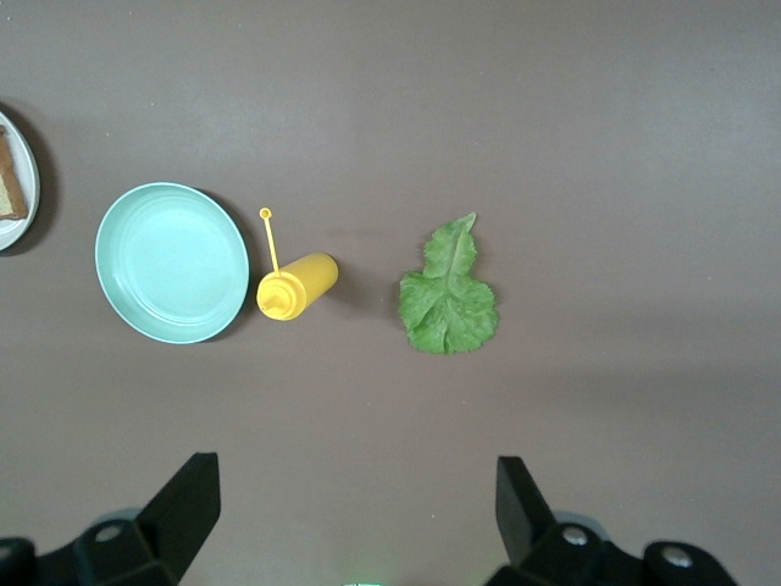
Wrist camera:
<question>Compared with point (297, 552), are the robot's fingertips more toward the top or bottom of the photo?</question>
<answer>Top.</answer>
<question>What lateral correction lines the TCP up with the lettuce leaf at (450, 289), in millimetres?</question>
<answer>81 millimetres right.</answer>
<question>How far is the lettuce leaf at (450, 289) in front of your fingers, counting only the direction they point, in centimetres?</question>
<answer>~39.2 centimetres.</answer>
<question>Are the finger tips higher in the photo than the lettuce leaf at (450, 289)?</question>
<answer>No.</answer>
